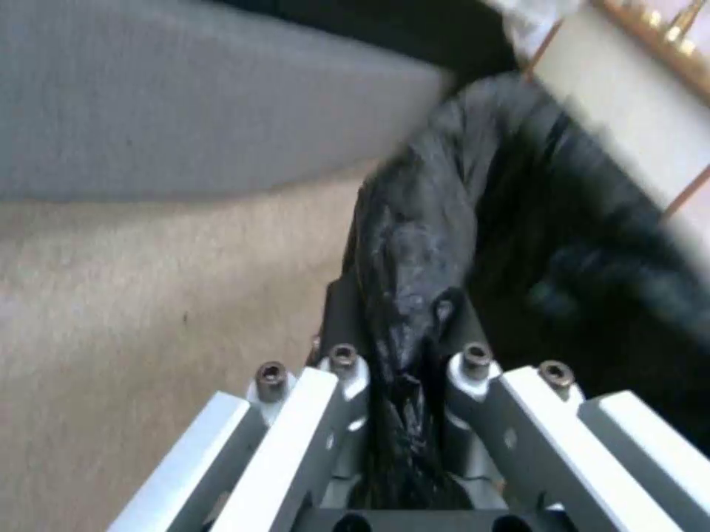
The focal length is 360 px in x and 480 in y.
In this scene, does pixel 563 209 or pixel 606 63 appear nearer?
pixel 563 209

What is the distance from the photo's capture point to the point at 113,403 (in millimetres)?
300

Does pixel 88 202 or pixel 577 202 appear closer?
pixel 577 202

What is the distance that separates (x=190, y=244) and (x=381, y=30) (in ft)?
1.197

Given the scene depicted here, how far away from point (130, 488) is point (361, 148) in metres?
0.550

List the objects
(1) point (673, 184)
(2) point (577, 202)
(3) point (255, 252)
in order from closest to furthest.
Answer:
(2) point (577, 202) → (3) point (255, 252) → (1) point (673, 184)

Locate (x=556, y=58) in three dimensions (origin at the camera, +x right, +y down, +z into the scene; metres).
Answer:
(0.449, -0.357, 0.816)

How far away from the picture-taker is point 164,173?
0.416 metres

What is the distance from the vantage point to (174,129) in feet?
1.280

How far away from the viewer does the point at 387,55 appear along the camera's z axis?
60.6cm

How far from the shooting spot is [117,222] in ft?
1.278

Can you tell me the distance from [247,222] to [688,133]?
32.84 inches

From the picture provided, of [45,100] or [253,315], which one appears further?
[253,315]

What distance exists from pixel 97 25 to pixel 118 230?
15.6cm

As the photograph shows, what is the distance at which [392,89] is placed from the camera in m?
0.660

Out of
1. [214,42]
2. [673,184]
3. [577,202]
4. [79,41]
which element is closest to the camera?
[577,202]

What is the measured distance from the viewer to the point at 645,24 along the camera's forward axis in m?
0.748

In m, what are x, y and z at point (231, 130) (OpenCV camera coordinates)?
(-0.154, -0.126, 0.438)

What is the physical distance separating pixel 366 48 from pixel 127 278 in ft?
1.345

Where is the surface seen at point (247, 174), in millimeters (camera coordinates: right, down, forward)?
(-153, -97, 499)

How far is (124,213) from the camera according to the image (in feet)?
1.315

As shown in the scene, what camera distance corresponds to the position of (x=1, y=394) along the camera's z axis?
266 mm

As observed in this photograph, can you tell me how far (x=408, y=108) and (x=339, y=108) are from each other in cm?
25.5
